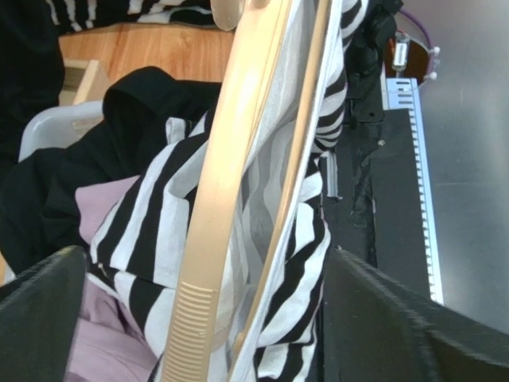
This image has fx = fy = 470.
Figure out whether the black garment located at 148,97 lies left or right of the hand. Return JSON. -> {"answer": "left"}
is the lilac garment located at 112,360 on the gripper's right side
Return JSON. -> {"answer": false}
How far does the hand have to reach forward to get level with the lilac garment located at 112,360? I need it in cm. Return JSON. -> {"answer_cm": 5.9}
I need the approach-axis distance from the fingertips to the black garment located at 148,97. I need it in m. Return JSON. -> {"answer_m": 0.263}
